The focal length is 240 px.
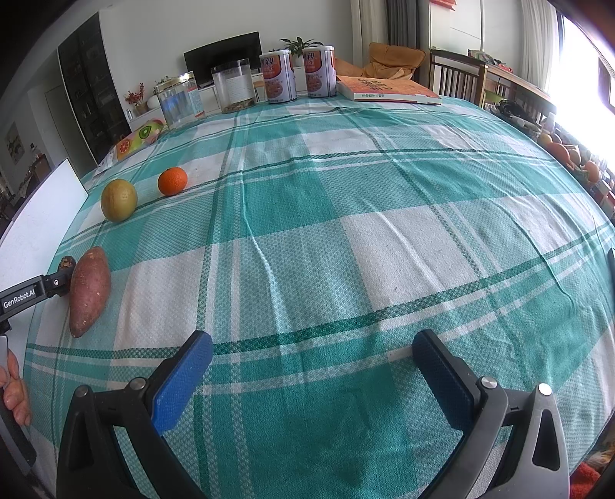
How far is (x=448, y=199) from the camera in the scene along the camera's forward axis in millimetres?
174

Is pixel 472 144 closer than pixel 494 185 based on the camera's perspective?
No

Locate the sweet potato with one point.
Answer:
[88,289]

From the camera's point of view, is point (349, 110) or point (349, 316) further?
point (349, 110)

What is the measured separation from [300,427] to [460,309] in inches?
4.18

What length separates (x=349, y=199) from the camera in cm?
18.1

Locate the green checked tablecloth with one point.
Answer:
(346, 230)

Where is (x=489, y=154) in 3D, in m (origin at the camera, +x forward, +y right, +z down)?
(0.230, 0.243, -0.150)

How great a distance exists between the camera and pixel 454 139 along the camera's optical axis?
25.3cm

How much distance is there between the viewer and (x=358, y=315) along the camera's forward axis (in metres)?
0.121

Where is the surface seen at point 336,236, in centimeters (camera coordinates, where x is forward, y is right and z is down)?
(15.7, 1.7, -1.8)

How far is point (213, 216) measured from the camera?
7.22 inches

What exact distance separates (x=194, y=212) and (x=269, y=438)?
0.613 feet

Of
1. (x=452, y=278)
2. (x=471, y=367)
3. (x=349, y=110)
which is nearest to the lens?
(x=471, y=367)

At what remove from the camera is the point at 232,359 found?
0.364 feet

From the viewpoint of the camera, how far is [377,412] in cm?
8.9

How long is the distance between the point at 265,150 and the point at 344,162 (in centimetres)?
9.9

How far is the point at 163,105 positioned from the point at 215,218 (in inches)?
16.57

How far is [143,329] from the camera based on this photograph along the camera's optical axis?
0.123 m
